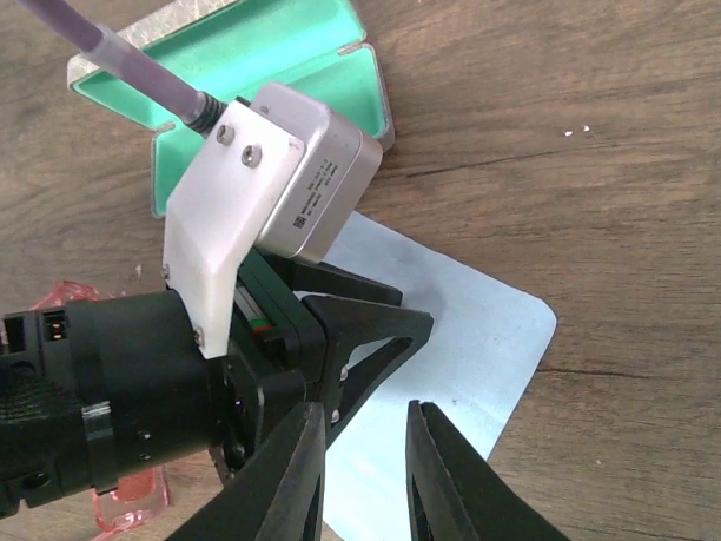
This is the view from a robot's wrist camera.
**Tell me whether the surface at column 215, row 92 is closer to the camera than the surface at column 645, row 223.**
no

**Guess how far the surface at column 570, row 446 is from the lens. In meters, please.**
0.191 meters

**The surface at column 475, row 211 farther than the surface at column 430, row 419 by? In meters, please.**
0.147 meters

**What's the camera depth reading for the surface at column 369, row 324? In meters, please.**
0.164 meters

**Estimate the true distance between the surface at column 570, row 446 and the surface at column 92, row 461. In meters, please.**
0.175 meters

